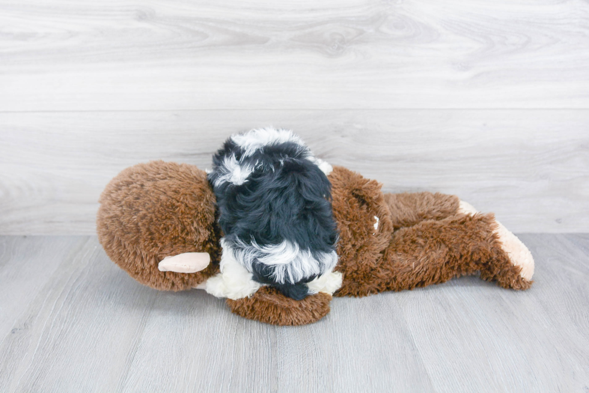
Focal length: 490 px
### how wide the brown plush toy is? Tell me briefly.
In reality, the brown plush toy is 22.8 cm wide.

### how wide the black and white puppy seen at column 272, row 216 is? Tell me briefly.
In reality, the black and white puppy seen at column 272, row 216 is 14.2 cm wide.

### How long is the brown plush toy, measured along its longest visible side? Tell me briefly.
The overall length of the brown plush toy works out to 61.5 cm.

